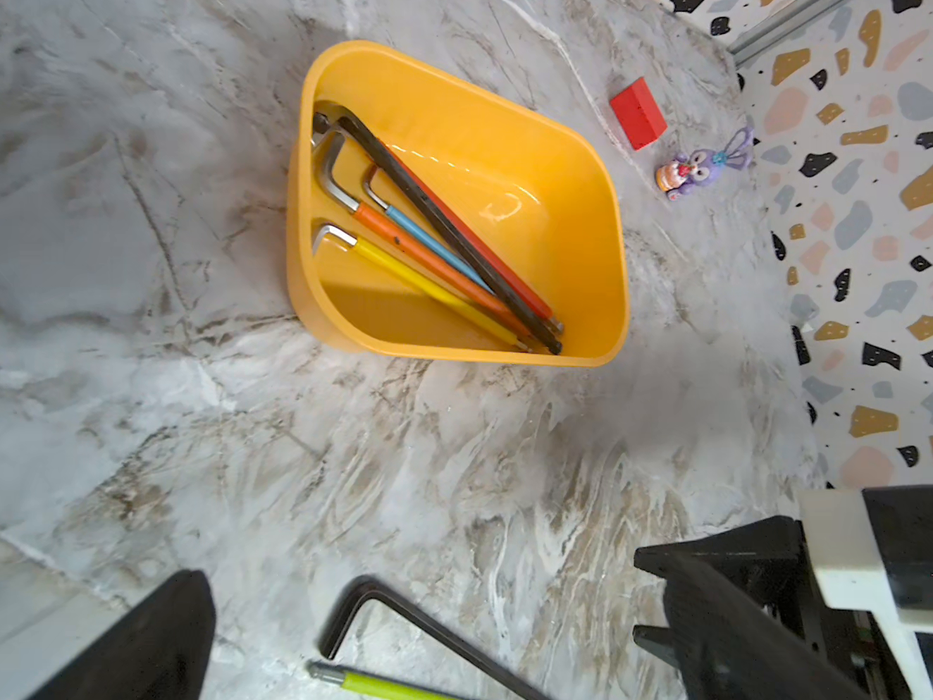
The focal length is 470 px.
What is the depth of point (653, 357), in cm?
46.0
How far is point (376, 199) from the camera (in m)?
0.307
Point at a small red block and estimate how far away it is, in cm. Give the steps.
Position in the image: (633, 102)
Opposite edges: (625, 89), (652, 141)
Span in pixels = sqrt((652 - 625)**2 + (141 - 89)**2) = 59 px
True span ~ 5.7 cm
Depth = focal length * true span / span in pixels = 470 * 5.7 / 59 = 45.4 cm
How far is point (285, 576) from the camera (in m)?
0.247
